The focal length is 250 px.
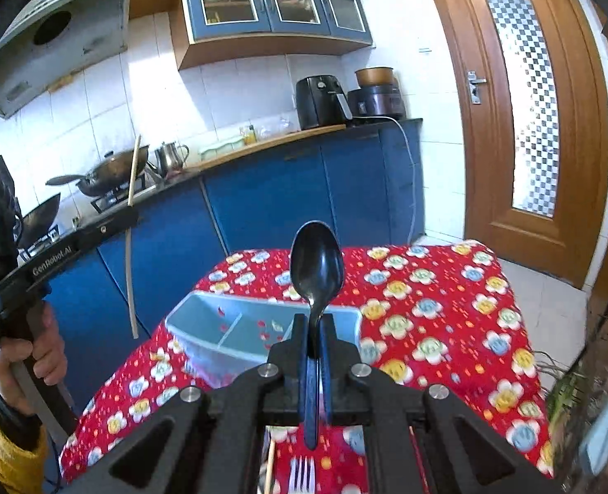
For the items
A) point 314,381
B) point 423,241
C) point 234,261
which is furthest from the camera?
point 423,241

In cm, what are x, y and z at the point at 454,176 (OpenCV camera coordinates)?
(86.4, -41.8, 124.0)

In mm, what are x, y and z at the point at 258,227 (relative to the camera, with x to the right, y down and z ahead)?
(-158, -68, 862)

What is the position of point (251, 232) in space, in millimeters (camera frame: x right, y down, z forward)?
(-180, -51, 853)

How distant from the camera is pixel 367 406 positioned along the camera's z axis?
63 millimetres

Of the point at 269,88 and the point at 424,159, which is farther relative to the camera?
the point at 424,159

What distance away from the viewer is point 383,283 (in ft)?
1.227

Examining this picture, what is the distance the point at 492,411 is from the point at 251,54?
1.572 metres

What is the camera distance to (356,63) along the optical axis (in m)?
1.353

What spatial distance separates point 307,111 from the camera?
1145 millimetres

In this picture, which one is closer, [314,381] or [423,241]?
[314,381]

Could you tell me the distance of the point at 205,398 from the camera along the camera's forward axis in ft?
0.211

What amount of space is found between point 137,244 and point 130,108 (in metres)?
0.749

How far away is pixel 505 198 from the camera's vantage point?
3.307ft

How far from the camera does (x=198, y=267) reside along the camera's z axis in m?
0.771

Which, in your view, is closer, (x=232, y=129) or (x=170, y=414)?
(x=170, y=414)

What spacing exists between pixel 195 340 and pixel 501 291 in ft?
1.310

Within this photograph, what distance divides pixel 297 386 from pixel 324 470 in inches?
6.92

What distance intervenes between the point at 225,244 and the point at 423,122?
4.171ft

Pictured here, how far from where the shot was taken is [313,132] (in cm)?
86.2

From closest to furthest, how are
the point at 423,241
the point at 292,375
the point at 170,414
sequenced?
the point at 170,414 → the point at 292,375 → the point at 423,241

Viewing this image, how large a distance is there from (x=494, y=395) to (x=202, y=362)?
31.2 centimetres

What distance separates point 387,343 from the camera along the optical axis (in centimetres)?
27.4
